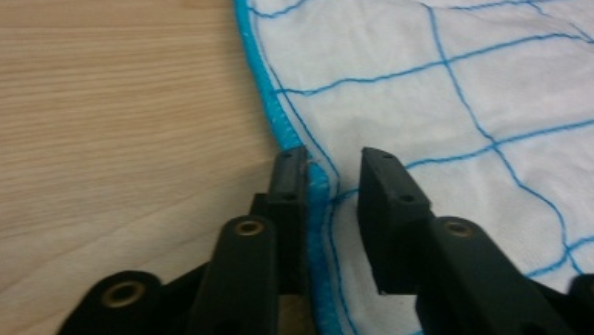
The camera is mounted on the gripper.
Q1. Checking: how far is pixel x=85, y=326 from my camera right now? No need to be exact. Reply in plain English.
A1. From the viewpoint of this photo, pixel x=85, y=326 is 5 centimeters away.

Q2. Work out how far pixel x=45, y=328 is from pixel x=19, y=303. No need to be exact. Reply in plain English.
A2. Going straight from pixel x=45, y=328 to pixel x=19, y=303 covers 1 centimeter.

Q3. What's the depth to pixel x=300, y=109? No need to be exact. Reply in plain English.
A3. From where the picture was taken, pixel x=300, y=109 is about 13 centimeters away.

Q4. Distance of pixel x=399, y=125 from the lens? No need to be exact. Reply in plain English.
A4. The estimated depth of pixel x=399, y=125 from the camera is 14 centimeters.

Q5. Estimate how far from the lens pixel x=100, y=128 is. No need to be exact. Reply in plain English.
A5. The depth at pixel x=100, y=128 is 11 centimeters.

Q6. How far off is pixel x=100, y=128 from pixel x=106, y=177? No need to be exact. Reply in plain English.
A6. The 3D distance between pixel x=106, y=177 and pixel x=100, y=128 comes to 2 centimeters.

